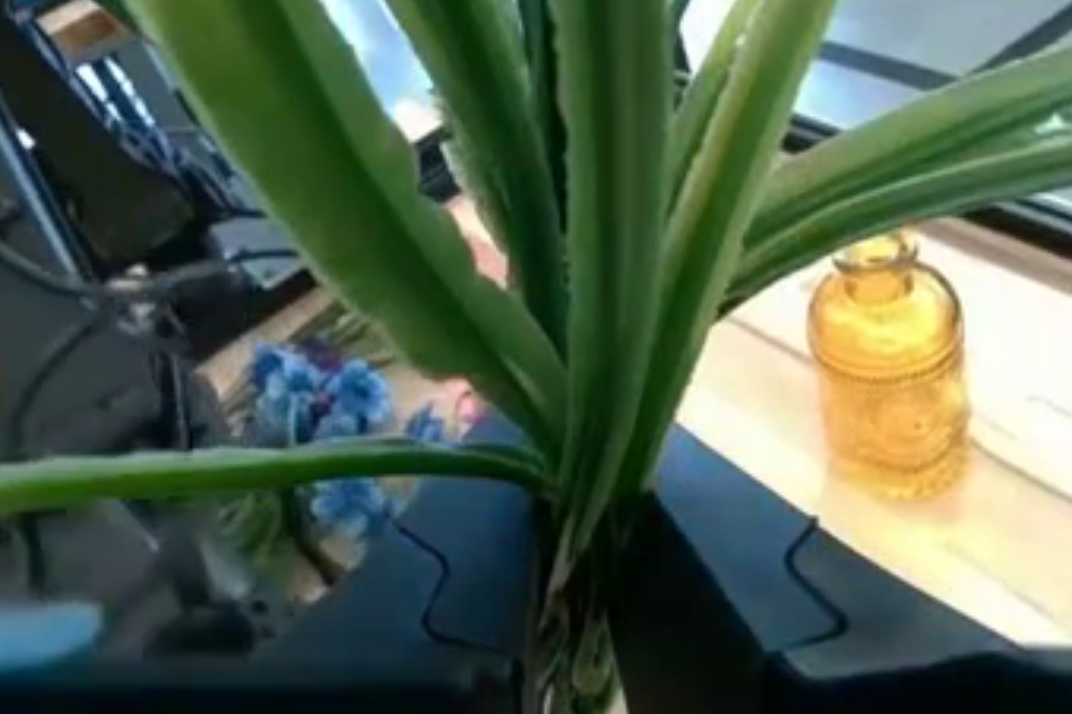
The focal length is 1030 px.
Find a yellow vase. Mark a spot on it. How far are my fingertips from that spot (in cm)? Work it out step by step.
Where the fingertips would meet: pixel (590, 448), depth: about 10.9 cm
Yellow vase: pixel (887, 330), depth: about 41.7 cm
Ahead = object depth - fingertip depth = 41.7 - 10.9 = 30.8 cm
Right of the fingertips: about 15.1 cm
Down from the fingertips: about 0.5 cm
Distance = sqrt(ahead^2 + right^2 + down^2) = sqrt(30.8^2 + 15.1^2 + 0.5^2) = 34.3 cm
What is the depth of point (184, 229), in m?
0.689
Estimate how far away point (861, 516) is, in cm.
46.6
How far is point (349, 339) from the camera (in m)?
0.681
